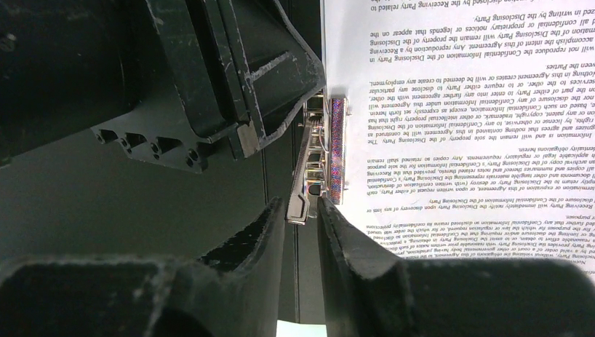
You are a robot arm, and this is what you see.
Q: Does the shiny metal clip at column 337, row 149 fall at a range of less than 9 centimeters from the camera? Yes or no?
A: No.
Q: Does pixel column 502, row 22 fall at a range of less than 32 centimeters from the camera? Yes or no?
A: Yes.
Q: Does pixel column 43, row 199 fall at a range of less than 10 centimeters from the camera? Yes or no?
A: No.
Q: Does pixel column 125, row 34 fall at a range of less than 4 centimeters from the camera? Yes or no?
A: No.
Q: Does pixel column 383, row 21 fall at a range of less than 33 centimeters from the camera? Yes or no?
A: Yes.
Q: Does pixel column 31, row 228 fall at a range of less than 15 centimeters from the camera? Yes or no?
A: No.
